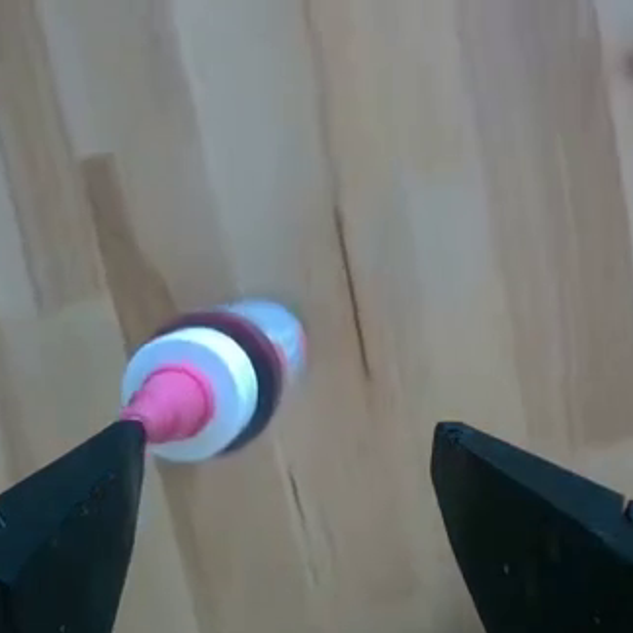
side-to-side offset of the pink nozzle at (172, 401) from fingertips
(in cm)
left: 2.3 centimetres
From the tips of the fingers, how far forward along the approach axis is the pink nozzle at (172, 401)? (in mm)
about 12 millimetres
